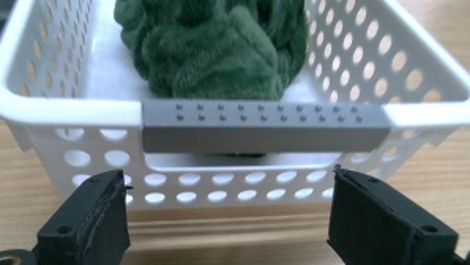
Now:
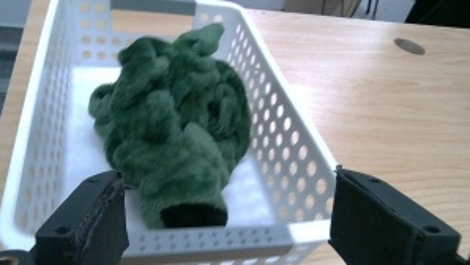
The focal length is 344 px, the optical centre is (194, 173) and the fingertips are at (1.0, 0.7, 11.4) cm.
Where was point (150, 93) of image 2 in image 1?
out of view
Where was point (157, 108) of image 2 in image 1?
out of view
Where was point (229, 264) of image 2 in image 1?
[289, 178]
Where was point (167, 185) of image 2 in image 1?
[210, 77]
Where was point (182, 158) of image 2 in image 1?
[229, 40]
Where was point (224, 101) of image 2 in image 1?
out of view
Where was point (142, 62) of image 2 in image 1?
out of view
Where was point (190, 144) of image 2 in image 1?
[239, 25]
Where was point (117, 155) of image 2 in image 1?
[147, 46]
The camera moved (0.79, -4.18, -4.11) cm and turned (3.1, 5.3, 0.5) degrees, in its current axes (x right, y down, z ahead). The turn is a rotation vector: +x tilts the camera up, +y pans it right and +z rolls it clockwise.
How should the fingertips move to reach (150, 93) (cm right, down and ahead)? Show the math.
Match in image 1: out of view, so can't triangulate
Depth ≈ 20.3 cm
Right of the camera = (x - centre x) × depth / focal length = (150 - 194) × 20.3 / 344 = -2.6 cm
Down from the camera = (y - centre y) × depth / focal length = (93 - 173) × 20.3 / 344 = -4.7 cm
Offset = (right, down, depth) - fingertips = (-2.6, -4.7, 20.3) - (1.0, 0.7, 11.4) = (-3.6, -5.4, 8.9) cm
If I closed now, would that point be between the fingertips? no
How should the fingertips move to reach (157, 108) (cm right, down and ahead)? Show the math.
Match in image 1: out of view, so can't triangulate
Depth ≈ 19.8 cm
Right of the camera = (x - centre x) × depth / focal length = (157 - 194) × 19.8 / 344 = -2.1 cm
Down from the camera = (y - centre y) × depth / focal length = (108 - 173) × 19.8 / 344 = -3.7 cm
Offset = (right, down, depth) - fingertips = (-2.1, -3.7, 19.8) - (1.0, 0.7, 11.4) = (-3.1, -4.4, 8.4) cm
If I closed now, would that point be between the fingertips? no
